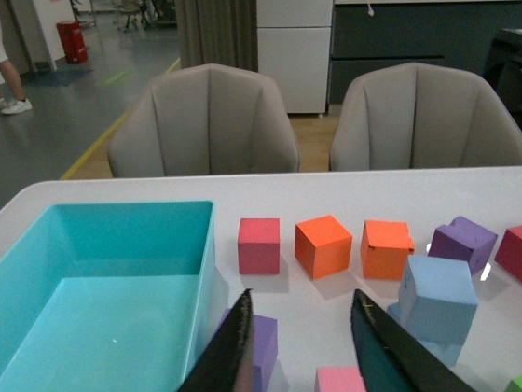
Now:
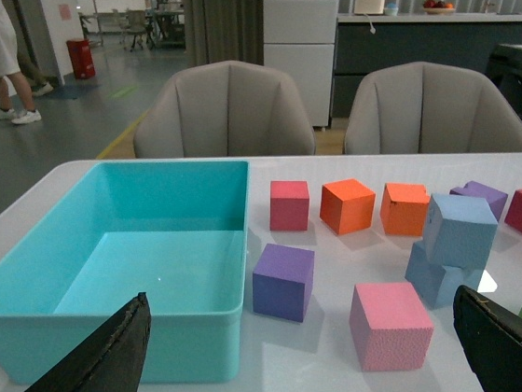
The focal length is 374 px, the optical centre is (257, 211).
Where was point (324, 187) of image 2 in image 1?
[298, 226]
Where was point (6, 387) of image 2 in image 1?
out of view
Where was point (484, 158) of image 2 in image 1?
[478, 174]
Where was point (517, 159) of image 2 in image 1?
[513, 175]
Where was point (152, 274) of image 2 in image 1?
[107, 334]
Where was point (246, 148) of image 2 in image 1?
[228, 159]
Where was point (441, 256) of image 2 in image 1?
[415, 330]
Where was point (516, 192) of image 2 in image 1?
[507, 231]
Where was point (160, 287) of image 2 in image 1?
[114, 350]
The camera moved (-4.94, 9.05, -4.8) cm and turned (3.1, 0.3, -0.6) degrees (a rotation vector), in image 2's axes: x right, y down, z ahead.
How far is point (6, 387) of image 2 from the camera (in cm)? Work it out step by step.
Match in image 1: out of view, so can't triangulate
Depth by eye ≈ 35.6 cm
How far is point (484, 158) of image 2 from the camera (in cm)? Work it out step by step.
Match in image 1: (478, 174)
Lens distortion: small
Corrected for the turn = (478, 174) rotated by (-3.1, -0.3, 0.6) degrees = (475, 197)
Parallax in y = 197 − 158 = 39 px
Pixels from centre = 197 − 211 = -14 px
Depth = (focal length × move down − pixels from centre × move ahead) ÷ parallax = (374 × 9.05 − (-14) × (-4.8)) ÷ 39 = (3384.7 − 67.2) ÷ 39 = 3317.5 ÷ 39 = 85.1 cm
